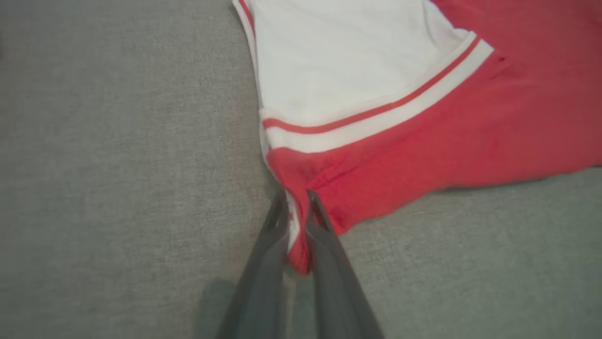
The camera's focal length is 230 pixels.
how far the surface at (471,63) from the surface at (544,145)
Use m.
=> 0.067 meters
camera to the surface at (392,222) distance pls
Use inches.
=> 4.5 inches
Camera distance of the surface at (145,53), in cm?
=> 12.5 centimeters
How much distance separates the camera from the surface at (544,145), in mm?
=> 134 millimeters
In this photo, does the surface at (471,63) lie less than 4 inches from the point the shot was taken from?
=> No
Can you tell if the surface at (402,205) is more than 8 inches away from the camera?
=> No
